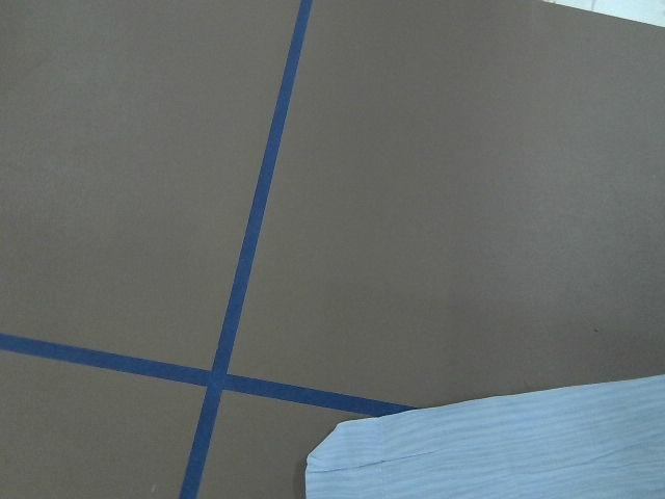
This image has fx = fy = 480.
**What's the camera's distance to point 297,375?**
Approximately 31.7 cm.

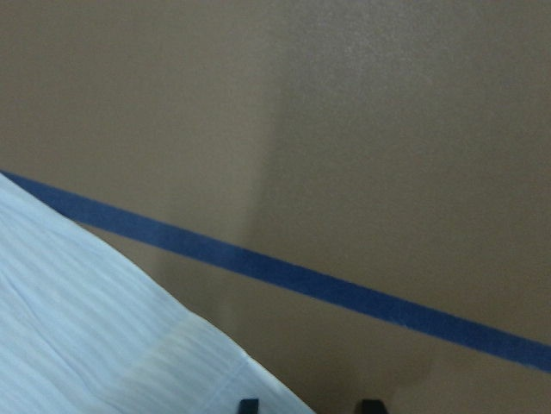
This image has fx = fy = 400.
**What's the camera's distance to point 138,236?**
Approximately 15.3 cm.

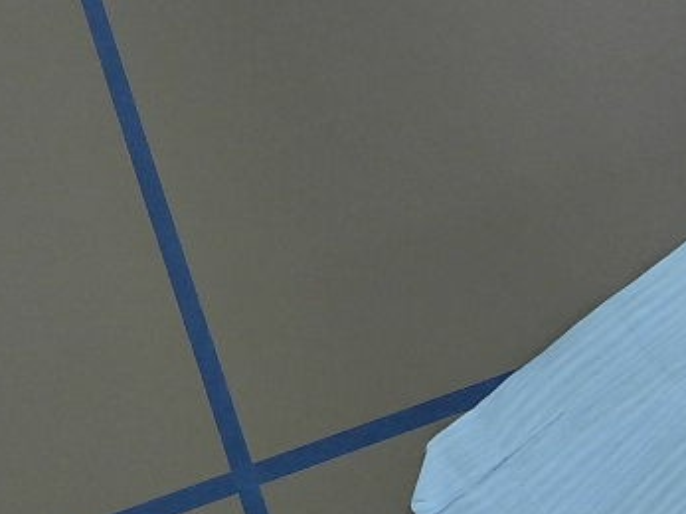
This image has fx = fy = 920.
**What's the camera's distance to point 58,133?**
Approximately 44.9 cm.

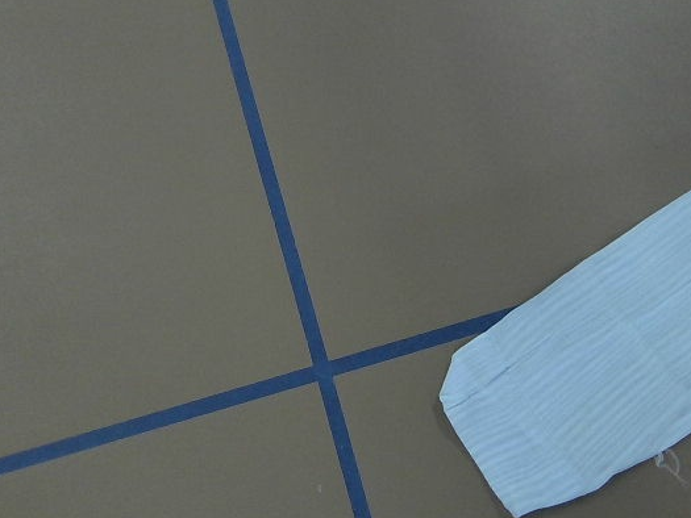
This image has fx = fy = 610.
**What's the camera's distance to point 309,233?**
Approximately 40.4 cm.

